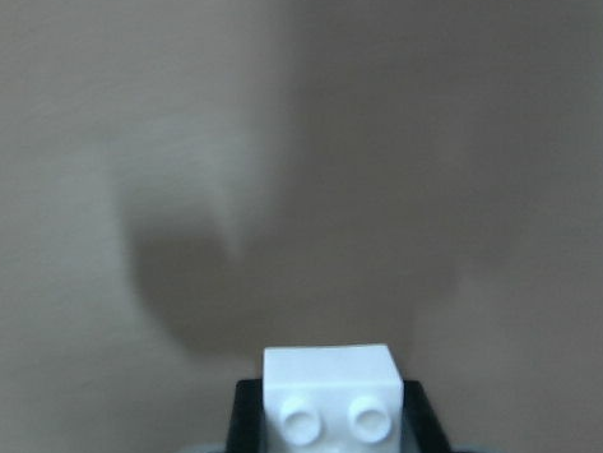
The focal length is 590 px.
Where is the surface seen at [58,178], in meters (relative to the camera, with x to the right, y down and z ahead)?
(-0.068, -0.014, 0.163)

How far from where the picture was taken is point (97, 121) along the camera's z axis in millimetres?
160

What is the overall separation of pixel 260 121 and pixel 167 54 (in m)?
0.03

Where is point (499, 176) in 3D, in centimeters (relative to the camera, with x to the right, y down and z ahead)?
(5.7, -1.4, 17.1)

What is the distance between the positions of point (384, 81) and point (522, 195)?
0.173ft

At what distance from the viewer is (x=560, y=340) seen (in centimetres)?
18.5

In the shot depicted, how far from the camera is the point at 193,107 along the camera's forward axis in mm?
161

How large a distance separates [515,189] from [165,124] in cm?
10.2

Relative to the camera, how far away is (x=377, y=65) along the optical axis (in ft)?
0.53

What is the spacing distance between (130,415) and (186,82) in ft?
0.33

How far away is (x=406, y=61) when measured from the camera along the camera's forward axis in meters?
0.16

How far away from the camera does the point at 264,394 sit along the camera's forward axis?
13.9 centimetres

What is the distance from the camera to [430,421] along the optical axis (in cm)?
13.5

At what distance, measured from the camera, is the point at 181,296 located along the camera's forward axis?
174 millimetres

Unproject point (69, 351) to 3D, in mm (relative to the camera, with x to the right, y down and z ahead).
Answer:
(-69, 37, 176)

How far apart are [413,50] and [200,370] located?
0.368 feet

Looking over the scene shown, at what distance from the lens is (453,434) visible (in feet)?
0.63

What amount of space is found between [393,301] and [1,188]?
0.12 m
